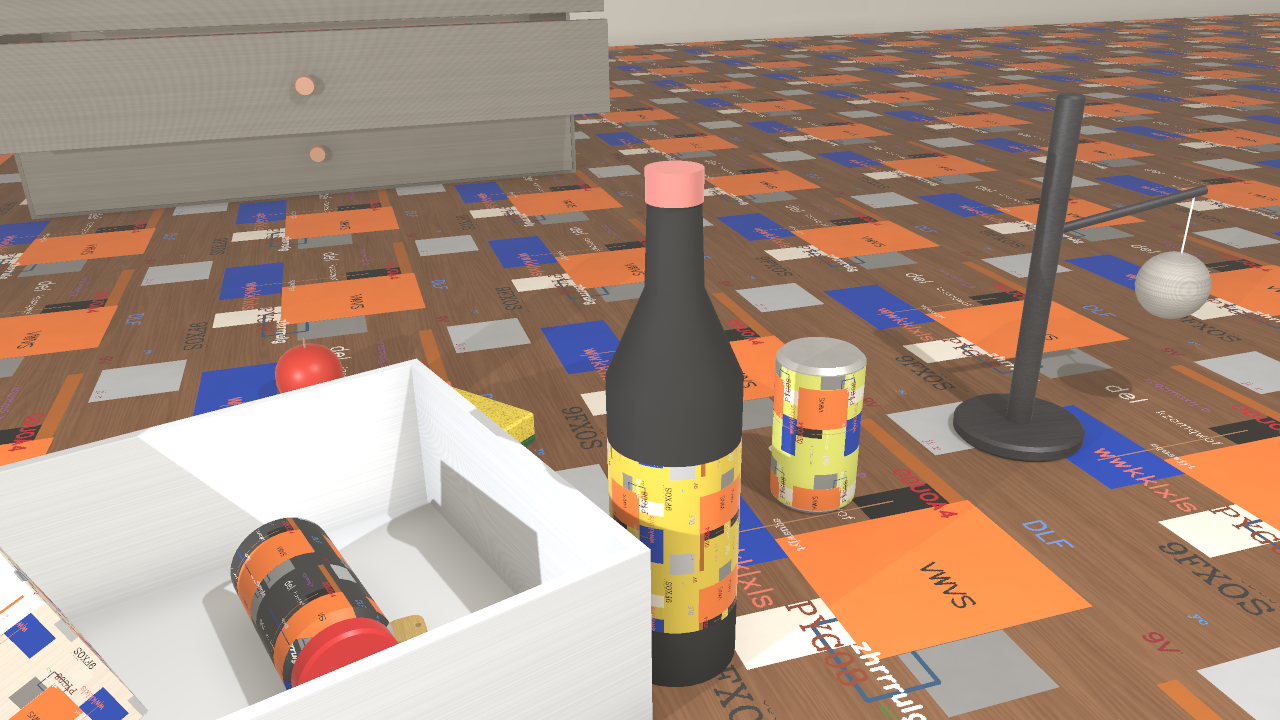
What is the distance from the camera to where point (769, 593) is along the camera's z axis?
0.654 metres

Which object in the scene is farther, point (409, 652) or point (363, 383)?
point (363, 383)

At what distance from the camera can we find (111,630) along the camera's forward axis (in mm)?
624

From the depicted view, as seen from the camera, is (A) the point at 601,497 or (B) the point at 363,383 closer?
(B) the point at 363,383

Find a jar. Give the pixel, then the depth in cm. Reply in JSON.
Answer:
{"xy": [306, 601], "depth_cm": 54.8}

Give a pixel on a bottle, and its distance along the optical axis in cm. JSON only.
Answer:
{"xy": [679, 437], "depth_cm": 50.6}

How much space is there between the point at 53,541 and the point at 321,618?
8.21 inches

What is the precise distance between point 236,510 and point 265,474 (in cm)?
3.1

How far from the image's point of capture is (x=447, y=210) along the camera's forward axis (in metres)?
1.556

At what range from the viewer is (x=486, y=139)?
66.96 inches

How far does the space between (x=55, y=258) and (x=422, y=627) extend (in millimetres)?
1048

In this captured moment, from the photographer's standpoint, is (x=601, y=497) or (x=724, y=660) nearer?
(x=724, y=660)

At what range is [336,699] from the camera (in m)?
0.415

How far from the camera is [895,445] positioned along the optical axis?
837 mm

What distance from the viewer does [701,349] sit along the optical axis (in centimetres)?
50.1

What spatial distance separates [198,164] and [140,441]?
109.9 centimetres

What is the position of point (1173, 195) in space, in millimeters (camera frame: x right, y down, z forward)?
(429, -132, 780)

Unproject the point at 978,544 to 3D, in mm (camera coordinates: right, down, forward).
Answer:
(245, 133, 702)

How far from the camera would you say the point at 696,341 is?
0.500m
